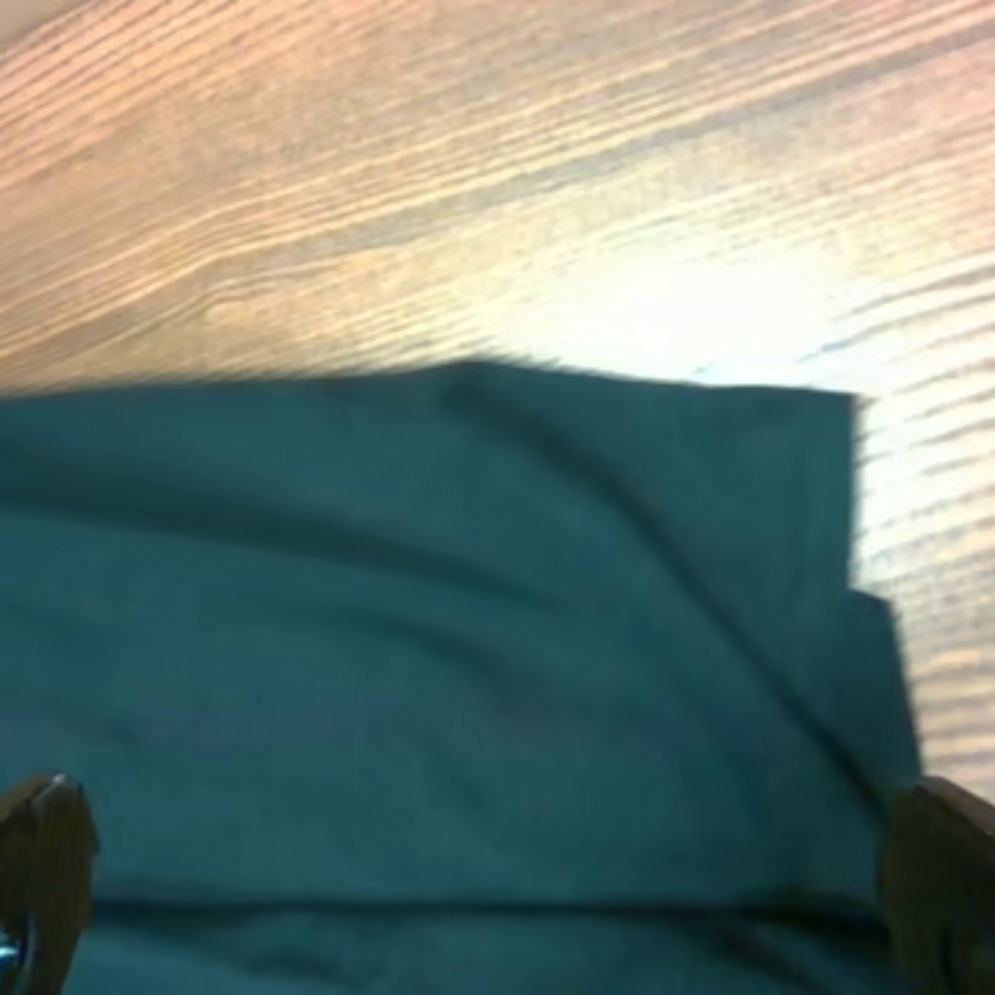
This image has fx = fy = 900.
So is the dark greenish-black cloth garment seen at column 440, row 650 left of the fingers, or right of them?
left
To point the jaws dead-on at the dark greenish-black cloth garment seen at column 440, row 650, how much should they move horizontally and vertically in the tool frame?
left 0.7 inches and down 4.9 inches
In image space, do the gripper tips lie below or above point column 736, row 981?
above
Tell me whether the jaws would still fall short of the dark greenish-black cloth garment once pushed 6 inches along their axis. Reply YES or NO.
YES
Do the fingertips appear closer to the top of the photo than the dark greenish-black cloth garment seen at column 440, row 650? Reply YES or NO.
NO
